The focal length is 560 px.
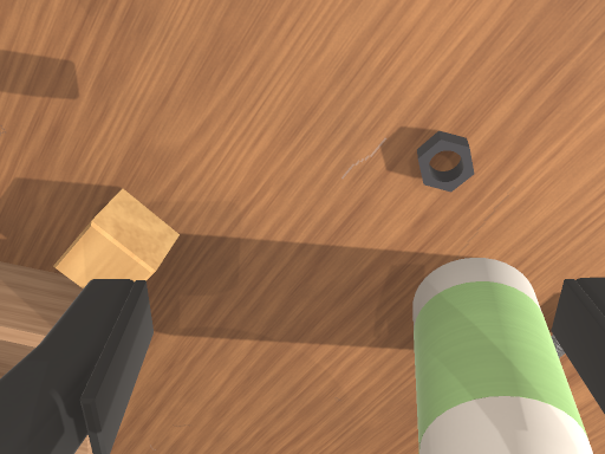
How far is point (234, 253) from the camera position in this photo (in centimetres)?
21.6

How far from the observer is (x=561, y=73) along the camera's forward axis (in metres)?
0.17

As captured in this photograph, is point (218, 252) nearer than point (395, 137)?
No

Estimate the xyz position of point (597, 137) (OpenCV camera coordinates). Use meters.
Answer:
(0.092, -0.028, 0.175)

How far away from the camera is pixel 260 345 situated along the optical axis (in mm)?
238

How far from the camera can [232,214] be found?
208mm

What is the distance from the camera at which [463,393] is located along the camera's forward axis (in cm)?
15.1

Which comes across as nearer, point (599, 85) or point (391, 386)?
point (599, 85)

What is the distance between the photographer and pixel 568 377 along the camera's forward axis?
223mm

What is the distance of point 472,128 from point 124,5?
116 mm

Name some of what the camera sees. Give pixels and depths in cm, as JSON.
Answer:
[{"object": "cube", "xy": [118, 244], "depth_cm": 18.9}, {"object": "nut", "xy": [455, 173], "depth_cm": 18.3}, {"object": "bottle", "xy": [489, 367], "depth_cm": 15.5}]

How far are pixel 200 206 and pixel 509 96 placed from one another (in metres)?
0.11

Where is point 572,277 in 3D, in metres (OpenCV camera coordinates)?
(0.096, 0.018, 0.201)

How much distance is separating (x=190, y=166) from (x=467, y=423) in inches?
4.83

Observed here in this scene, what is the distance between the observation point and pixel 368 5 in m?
0.17

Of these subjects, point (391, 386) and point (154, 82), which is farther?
point (391, 386)

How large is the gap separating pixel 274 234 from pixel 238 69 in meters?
0.06

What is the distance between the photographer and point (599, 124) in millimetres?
173
